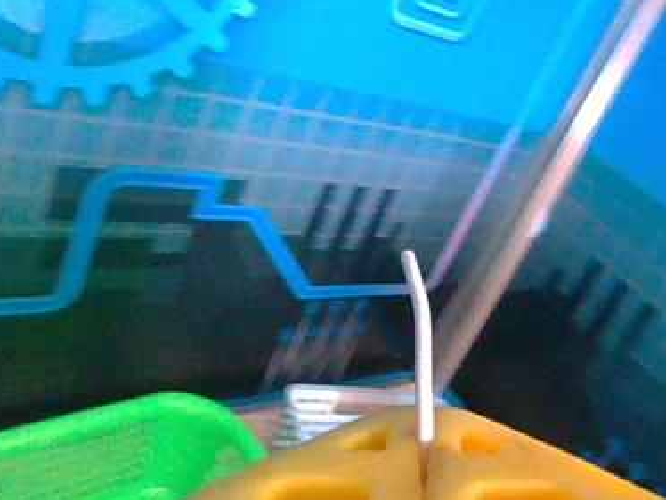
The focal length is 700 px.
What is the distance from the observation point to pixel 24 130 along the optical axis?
0.544 metres

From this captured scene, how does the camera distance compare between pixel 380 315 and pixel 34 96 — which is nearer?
pixel 34 96

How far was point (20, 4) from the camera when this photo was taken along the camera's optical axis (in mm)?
487

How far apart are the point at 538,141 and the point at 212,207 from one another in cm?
43.4

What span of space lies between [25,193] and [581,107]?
0.621m

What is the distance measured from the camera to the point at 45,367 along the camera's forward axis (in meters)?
0.696

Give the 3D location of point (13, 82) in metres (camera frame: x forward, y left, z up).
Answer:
(0.518, 0.229, 0.121)

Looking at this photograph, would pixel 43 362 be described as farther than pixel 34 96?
Yes

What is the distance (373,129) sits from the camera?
0.715 m

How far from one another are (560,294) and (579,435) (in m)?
0.179

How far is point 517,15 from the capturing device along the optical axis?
2.337 feet

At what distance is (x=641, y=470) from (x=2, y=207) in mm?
727

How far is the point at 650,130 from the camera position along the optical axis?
781mm

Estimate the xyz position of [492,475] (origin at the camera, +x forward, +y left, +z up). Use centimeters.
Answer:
(7.2, -1.7, -2.3)

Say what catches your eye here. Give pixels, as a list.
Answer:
- white cable (419,337)

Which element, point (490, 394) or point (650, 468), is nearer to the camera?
point (650, 468)

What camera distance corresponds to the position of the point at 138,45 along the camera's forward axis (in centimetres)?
54.3

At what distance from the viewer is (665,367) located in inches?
30.59
